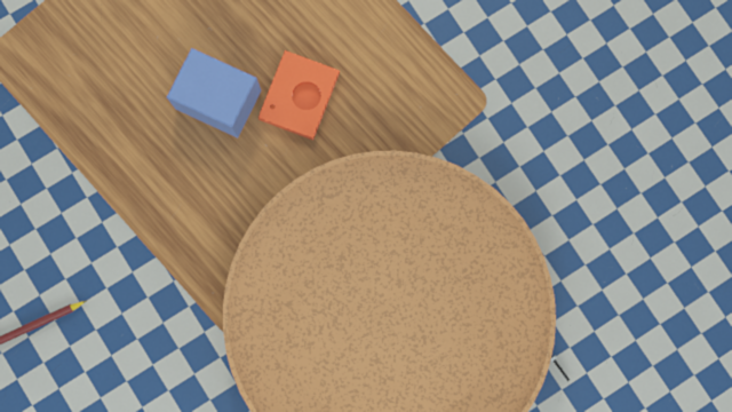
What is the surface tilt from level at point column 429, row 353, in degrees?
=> approximately 0 degrees
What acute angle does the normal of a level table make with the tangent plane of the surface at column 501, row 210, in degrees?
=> approximately 42 degrees
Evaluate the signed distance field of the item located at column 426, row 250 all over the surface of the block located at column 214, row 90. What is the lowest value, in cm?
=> approximately 7 cm
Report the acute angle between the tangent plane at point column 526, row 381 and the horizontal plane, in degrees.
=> approximately 43 degrees
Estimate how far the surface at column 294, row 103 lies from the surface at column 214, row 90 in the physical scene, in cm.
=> approximately 8 cm
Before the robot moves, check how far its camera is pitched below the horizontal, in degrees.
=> approximately 82 degrees
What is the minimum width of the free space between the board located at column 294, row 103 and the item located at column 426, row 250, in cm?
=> approximately 4 cm
